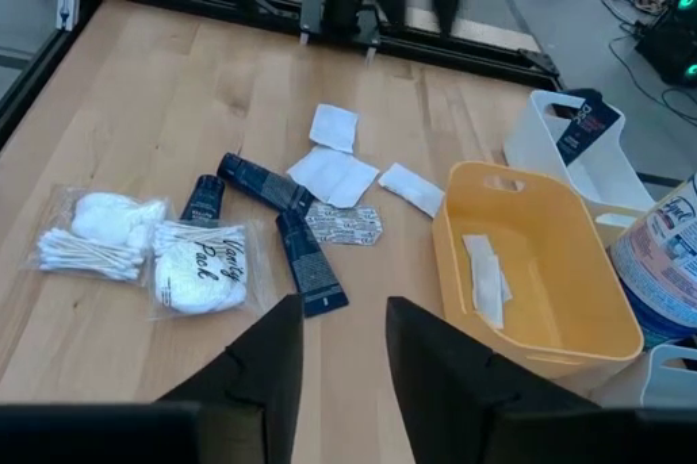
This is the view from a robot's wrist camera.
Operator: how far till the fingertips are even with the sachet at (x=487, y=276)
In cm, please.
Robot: 32 centimetres forward.
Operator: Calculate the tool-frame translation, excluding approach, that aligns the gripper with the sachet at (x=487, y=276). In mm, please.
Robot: It's 174 millimetres to the right and 138 millimetres down in the gripper's frame.
